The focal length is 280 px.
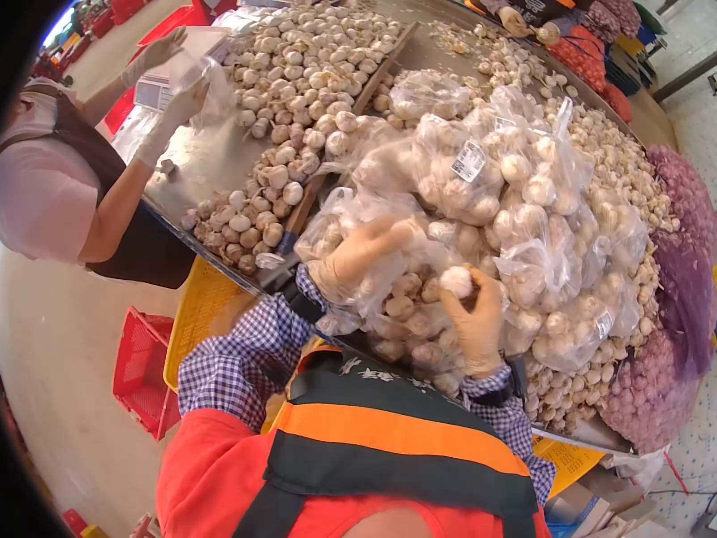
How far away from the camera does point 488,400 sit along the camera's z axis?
1.060 ft

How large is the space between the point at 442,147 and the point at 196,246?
0.505 m

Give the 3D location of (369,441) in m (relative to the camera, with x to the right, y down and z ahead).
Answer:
(0.005, 0.149, 0.205)

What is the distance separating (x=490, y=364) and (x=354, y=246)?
0.245 m

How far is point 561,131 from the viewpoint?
0.359 metres

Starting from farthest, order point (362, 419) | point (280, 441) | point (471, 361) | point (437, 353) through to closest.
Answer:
1. point (437, 353)
2. point (471, 361)
3. point (362, 419)
4. point (280, 441)

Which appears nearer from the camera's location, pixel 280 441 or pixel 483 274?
pixel 280 441

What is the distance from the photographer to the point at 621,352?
0.415m

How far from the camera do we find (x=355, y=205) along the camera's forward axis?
0.447 m

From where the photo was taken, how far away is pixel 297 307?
34.6 cm

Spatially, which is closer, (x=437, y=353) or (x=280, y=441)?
(x=280, y=441)

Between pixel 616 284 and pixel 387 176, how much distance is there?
483mm

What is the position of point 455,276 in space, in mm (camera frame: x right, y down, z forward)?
(133, 10, 363)

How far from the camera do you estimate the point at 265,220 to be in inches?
21.62

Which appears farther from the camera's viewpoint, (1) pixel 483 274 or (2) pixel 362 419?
(1) pixel 483 274

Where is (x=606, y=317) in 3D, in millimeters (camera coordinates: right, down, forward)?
(414, 85, 319)

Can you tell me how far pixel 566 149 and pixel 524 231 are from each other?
17.2 centimetres

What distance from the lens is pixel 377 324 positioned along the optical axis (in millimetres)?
438

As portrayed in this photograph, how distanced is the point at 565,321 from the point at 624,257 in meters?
0.185

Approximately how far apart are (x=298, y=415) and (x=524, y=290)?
366mm

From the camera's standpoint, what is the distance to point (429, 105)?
524 mm

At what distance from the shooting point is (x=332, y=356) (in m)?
0.508

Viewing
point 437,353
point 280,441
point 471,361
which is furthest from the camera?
point 437,353
